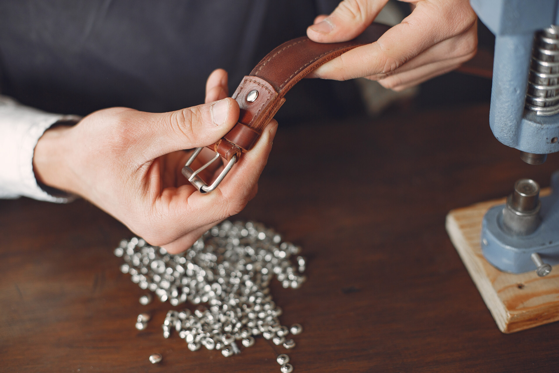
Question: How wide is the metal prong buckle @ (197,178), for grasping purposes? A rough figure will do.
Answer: 0.04 meters

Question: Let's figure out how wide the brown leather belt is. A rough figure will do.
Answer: 0.03 meters

